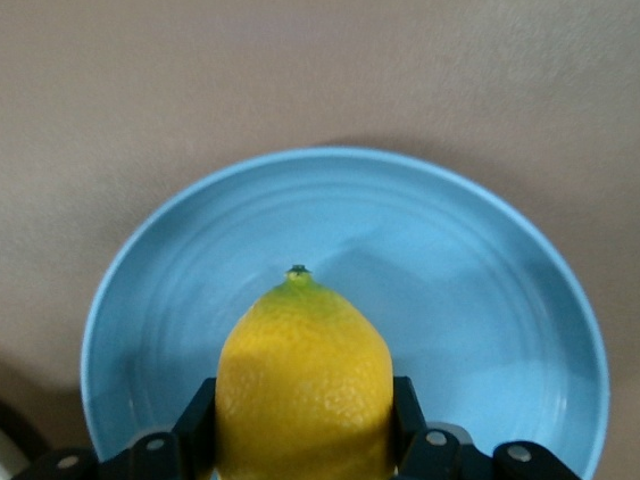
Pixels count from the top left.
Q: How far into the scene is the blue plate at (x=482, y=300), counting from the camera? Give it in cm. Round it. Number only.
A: 16
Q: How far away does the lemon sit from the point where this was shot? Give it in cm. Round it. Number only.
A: 12
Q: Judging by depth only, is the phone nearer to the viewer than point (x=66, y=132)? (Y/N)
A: no phone in this image
